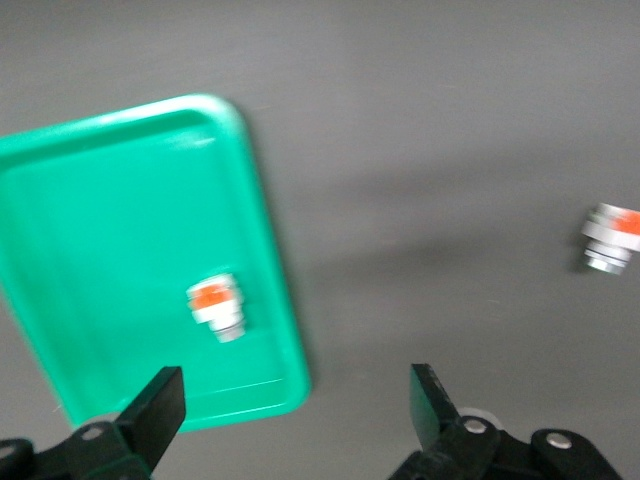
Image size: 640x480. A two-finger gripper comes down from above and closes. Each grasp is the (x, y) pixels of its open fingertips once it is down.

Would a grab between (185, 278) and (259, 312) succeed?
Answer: Yes

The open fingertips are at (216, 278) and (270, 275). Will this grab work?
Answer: No

